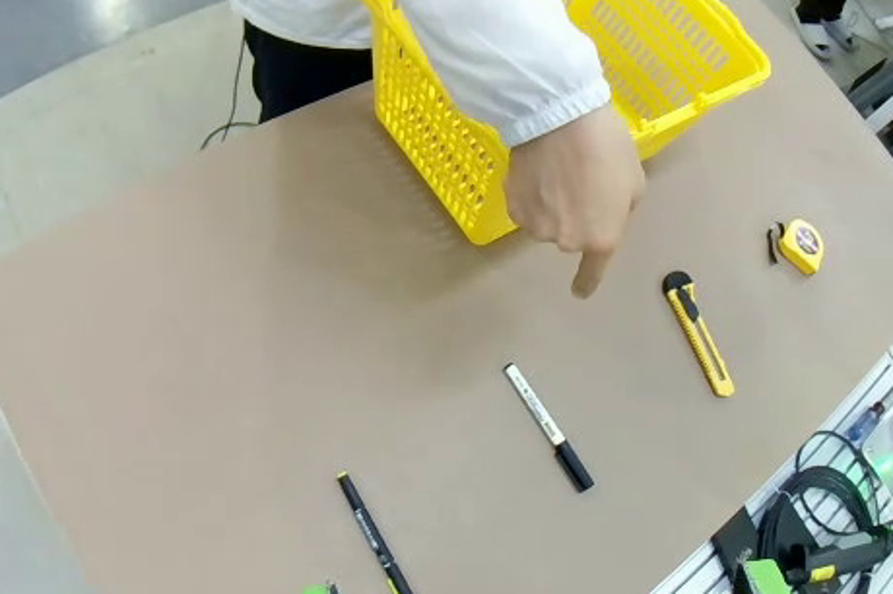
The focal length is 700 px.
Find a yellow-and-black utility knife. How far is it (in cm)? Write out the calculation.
Pixel: (680, 290)
Endpoints: (672, 275), (732, 394)
Size in pixels = √((732 − 672)² + (394 − 275)²) = 133 px
True size ≈ 14.3 cm
Distance from the camera = focal length × true size ÷ size in pixels = 700 × 14.3 ÷ 133 = 75.3 cm
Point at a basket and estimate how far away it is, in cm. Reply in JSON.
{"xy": [676, 51], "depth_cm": 69.4}
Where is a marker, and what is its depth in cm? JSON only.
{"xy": [563, 453], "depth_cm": 64.0}
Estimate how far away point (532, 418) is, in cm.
65.0
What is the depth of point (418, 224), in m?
0.68
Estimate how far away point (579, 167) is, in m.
0.44
